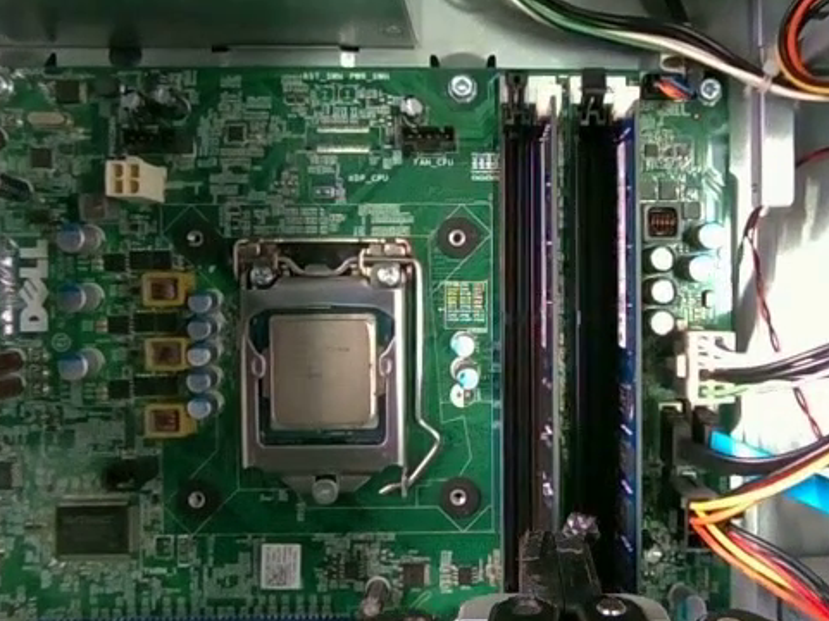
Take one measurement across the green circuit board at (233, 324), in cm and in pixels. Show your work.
Actual size ≈ 15.8 cm
Opposite edges: (233, 69), (233, 616)
Size in pixels = 616 − 69 = 547 px
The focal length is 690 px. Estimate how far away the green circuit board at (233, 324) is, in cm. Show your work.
Depth = focal length × actual size / size in pixels = 690 × 15.8 / 547 = 19.9 cm
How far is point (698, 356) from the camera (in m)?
0.178
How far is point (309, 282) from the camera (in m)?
0.193
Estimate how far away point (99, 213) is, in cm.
18.9
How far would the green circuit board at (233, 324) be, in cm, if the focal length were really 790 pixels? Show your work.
Depth = focal length × actual size / size in pixels = 790 × 15.8 / 547 = 22.8 cm
